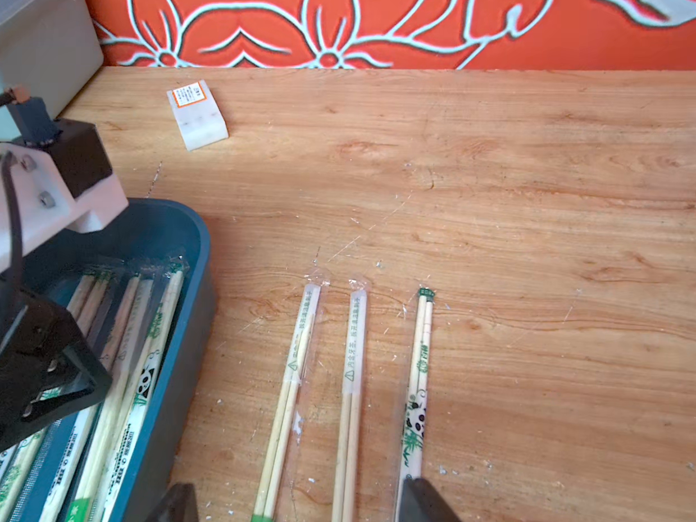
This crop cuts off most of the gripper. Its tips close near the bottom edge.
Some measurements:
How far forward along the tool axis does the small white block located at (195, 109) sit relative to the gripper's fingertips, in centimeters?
39.7 cm
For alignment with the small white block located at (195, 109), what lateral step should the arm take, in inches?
4.7 in left
